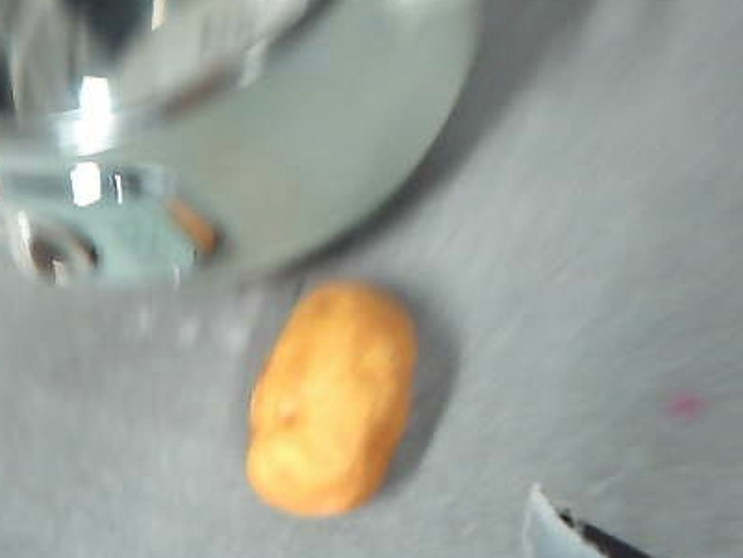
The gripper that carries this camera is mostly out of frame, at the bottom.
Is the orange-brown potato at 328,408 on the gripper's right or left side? right
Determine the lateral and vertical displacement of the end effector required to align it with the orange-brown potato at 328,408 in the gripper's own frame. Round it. right by 1 in, down by 2 in
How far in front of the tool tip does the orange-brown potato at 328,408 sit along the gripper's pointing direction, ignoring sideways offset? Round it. 7 in
